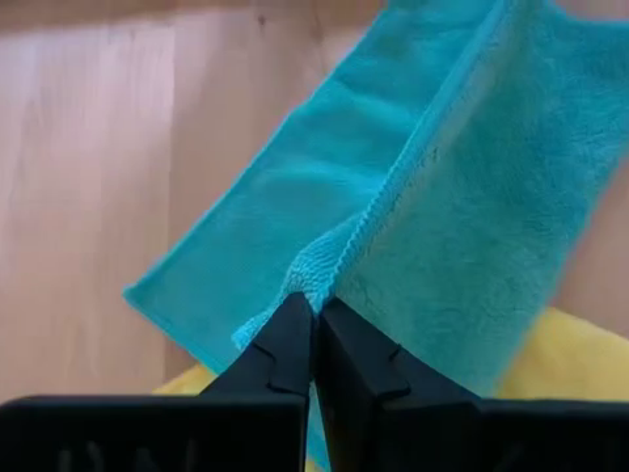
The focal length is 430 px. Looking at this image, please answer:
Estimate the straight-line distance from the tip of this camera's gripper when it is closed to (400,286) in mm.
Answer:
94

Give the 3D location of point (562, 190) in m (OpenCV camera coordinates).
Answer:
(0.121, -0.022, 0.218)

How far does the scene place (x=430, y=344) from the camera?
0.618 ft

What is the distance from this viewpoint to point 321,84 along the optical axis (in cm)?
24.8

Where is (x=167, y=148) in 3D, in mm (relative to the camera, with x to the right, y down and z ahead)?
(-84, -49, 234)

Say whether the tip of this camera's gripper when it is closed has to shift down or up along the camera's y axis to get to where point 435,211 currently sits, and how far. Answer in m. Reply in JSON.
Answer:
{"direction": "up", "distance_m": 0.032}

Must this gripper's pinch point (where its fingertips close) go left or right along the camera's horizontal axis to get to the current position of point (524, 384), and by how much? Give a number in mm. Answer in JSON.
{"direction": "right", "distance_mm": 88}

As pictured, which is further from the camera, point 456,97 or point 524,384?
point 456,97

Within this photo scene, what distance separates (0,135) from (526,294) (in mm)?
299

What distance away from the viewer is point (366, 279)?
194 millimetres

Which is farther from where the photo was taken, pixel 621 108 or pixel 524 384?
pixel 621 108

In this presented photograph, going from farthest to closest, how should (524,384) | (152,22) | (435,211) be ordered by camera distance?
(152,22) > (435,211) > (524,384)

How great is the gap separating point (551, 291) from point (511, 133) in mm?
84

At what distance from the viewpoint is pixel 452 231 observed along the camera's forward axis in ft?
0.681

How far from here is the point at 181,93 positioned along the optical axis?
248mm

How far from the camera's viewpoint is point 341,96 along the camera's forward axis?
244mm

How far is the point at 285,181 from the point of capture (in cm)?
22.4

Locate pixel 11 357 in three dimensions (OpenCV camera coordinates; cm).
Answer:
(-14.6, 5.8, 19.0)

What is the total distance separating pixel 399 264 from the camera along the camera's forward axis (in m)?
0.199

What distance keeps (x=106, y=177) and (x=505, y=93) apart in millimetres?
223

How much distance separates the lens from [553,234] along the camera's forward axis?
21.0 centimetres

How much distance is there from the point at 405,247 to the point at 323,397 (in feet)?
0.404

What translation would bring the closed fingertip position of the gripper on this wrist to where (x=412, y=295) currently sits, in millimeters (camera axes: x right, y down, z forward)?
(43, 7, 85)

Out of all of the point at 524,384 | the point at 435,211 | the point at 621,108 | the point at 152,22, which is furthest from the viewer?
the point at 152,22

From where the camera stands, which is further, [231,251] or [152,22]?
[152,22]

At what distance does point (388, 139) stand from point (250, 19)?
0.408ft

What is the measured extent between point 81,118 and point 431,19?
0.723 ft
